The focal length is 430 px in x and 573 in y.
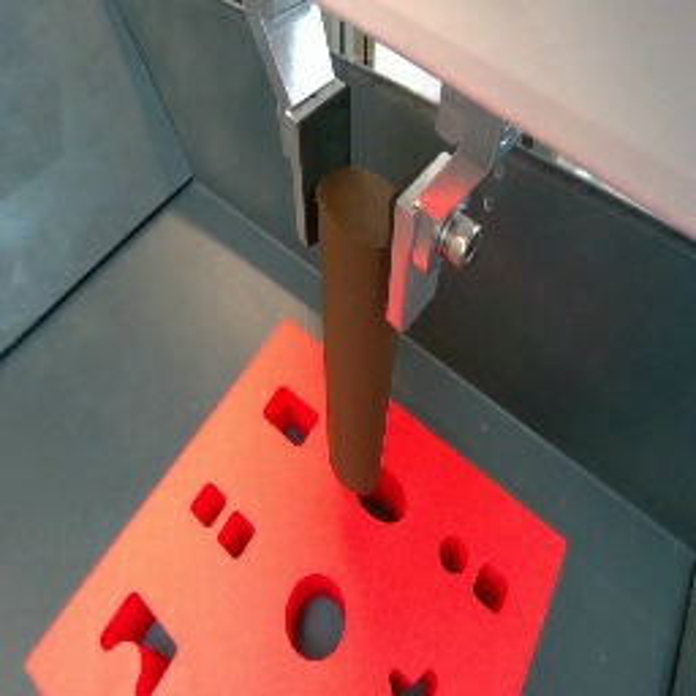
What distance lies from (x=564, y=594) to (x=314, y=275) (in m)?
0.29

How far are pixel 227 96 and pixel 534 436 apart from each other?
1.184 ft

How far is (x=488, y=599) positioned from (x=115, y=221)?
1.427 ft

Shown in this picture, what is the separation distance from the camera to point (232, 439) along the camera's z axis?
296 mm

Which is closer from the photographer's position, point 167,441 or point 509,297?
point 509,297

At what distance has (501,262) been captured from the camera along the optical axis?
30.7 centimetres

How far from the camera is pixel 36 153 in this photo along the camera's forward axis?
411 millimetres

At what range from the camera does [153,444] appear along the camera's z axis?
1.148 feet

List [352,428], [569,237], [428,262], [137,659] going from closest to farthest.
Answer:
[428,262], [352,428], [137,659], [569,237]

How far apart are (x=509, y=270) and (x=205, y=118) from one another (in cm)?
32.4

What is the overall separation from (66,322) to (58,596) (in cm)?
19.5

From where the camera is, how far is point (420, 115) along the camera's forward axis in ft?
0.99

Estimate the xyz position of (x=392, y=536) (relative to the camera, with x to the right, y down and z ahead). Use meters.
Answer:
(0.033, 0.089, 0.266)

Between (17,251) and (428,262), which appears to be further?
(17,251)

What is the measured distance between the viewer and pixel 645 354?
275 millimetres

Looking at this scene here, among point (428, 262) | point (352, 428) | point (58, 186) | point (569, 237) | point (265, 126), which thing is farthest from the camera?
point (58, 186)

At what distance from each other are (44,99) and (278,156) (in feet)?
0.80

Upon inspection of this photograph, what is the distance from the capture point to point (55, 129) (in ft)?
1.38

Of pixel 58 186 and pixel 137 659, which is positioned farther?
pixel 58 186

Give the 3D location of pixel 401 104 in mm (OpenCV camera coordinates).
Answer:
(44, -133, 308)

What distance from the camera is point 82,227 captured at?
1.400 ft

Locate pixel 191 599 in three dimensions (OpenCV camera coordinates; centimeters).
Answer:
(-8.8, 11.3, 25.1)

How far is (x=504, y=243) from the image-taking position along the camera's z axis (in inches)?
11.82
